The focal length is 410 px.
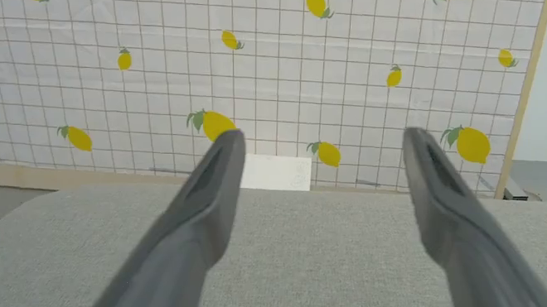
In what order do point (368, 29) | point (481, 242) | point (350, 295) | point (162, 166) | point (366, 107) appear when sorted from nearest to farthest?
point (481, 242) → point (350, 295) → point (368, 29) → point (366, 107) → point (162, 166)

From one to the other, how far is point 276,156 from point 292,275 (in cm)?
65.9

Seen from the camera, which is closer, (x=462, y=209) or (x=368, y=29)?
(x=462, y=209)

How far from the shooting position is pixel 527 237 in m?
0.372

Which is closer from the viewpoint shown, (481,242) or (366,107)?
(481,242)

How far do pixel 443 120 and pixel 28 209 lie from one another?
796 millimetres

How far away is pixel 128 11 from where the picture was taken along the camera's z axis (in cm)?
86.0

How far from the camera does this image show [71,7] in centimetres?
87.0

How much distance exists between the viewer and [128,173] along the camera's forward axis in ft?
3.481

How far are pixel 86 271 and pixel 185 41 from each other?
0.631 meters

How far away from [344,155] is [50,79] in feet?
2.317

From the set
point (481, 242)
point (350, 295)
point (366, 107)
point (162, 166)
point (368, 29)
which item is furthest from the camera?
point (162, 166)

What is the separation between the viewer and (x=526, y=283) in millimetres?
66

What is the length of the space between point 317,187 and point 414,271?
0.679 m

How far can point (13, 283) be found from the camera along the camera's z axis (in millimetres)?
343

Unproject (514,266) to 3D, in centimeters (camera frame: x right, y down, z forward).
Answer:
(4.2, 2.0, 6.9)

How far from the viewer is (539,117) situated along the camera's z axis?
1.058m

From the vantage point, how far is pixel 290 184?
0.872 meters

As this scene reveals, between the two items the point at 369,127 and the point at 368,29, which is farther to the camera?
the point at 369,127

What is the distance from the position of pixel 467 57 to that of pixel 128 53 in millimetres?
743

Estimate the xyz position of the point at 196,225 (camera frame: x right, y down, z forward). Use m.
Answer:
(-0.015, 0.014, 0.083)

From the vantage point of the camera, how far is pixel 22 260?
37.0 centimetres

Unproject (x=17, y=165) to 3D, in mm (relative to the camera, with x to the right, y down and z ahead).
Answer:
(-656, 27, 1089)
